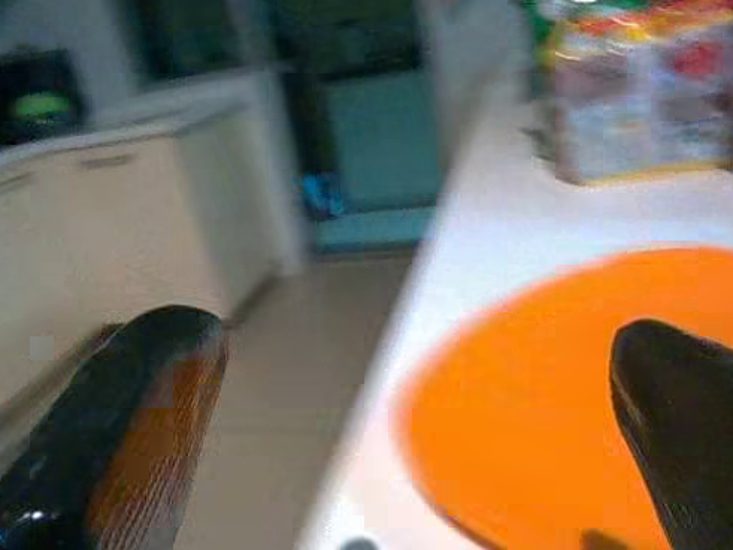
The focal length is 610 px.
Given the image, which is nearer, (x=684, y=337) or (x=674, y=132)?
(x=684, y=337)

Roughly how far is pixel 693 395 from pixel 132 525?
0.231 feet

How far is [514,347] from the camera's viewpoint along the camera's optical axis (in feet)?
0.940

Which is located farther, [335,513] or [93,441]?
[335,513]

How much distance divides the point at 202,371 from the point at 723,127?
1.725ft

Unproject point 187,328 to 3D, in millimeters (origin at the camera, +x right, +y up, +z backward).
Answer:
(-26, -8, -87)

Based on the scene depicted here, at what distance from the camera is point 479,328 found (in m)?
0.301

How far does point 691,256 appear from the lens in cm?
32.3

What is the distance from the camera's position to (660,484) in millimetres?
86

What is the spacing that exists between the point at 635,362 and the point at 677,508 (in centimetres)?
2.2

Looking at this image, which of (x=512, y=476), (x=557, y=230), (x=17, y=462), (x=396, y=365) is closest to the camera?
(x=17, y=462)

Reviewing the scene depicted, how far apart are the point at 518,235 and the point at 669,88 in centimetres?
18.0

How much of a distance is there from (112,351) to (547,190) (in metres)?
0.499

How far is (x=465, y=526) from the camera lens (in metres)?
0.207

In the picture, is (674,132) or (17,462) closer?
(17,462)

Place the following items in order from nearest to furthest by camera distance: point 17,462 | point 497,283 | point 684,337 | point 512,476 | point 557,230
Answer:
point 17,462
point 684,337
point 512,476
point 497,283
point 557,230

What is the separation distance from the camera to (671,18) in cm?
48.7

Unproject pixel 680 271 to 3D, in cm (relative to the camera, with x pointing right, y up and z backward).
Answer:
(16.4, 0.2, -31.7)

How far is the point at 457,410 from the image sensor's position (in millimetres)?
249

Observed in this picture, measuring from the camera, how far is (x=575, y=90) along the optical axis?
1.636 ft

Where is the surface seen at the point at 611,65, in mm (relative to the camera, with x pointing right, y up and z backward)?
(195, 167, -485)

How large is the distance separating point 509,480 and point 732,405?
150 mm

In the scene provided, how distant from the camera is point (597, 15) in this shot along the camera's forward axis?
538 mm
